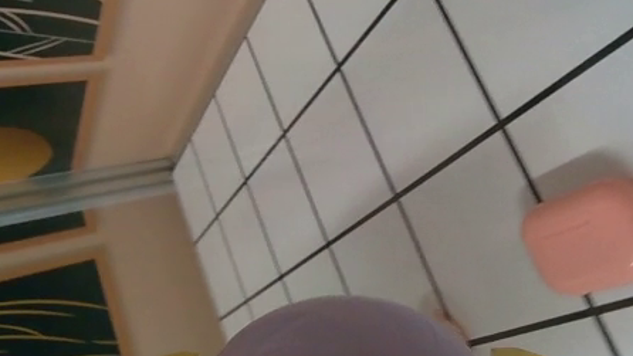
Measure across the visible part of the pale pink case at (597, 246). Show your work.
Actual span ~ 4.3 cm
Edges: (576, 191), (613, 286)
Span in pixels = sqrt((613 - 576)**2 + (286 - 191)**2) = 102 px
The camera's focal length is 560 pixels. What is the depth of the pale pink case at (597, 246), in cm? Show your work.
Distance = focal length * actual span / span in pixels = 560 * 4.3 / 102 = 23.6 cm
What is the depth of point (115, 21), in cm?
47.1
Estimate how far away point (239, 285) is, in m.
0.62
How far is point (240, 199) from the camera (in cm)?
57.0
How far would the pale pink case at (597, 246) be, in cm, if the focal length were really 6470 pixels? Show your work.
Distance = focal length * actual span / span in pixels = 6470 * 4.3 / 102 = 272.8 cm
